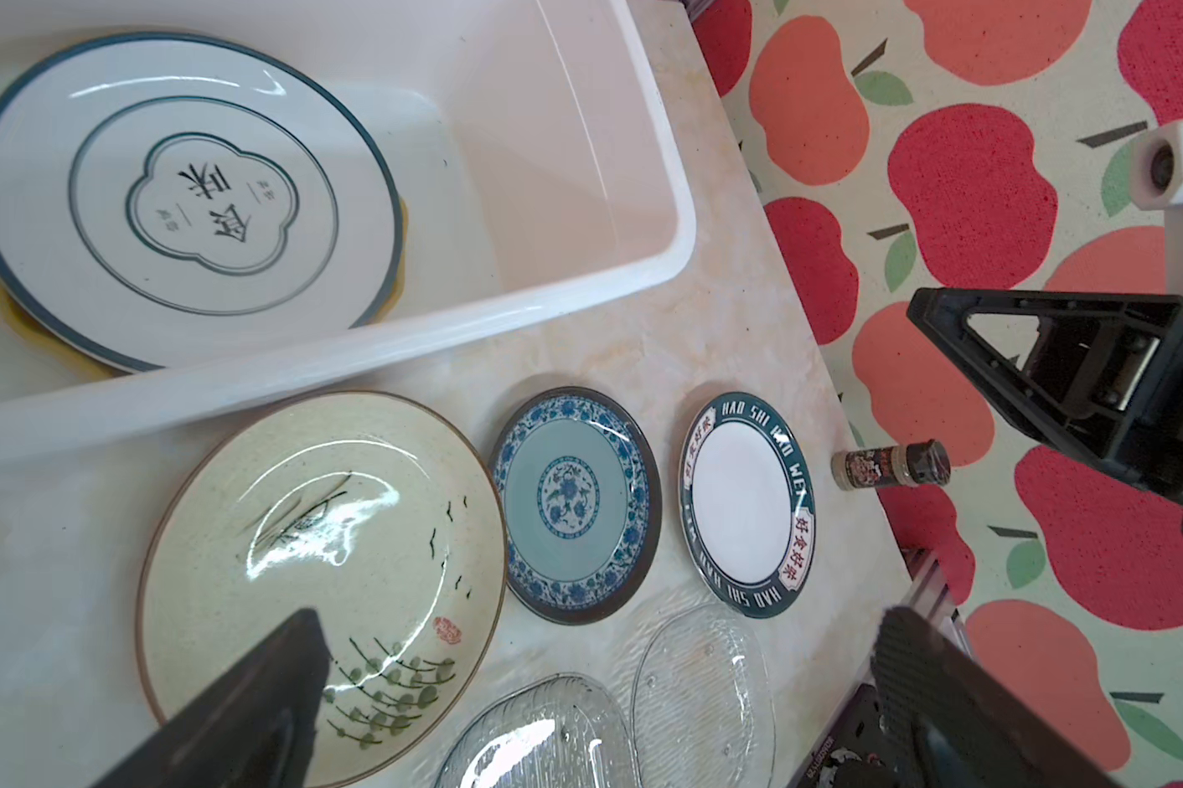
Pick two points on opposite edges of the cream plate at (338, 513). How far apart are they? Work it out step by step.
Physical size ≈ 17.4 cm
Edge pixels: (169, 506), (482, 653)
Apparent size = √((482 − 169)² + (653 − 506)²) = 346 px
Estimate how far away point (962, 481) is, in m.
0.652
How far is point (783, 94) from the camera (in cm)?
70.2
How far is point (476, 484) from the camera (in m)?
0.348
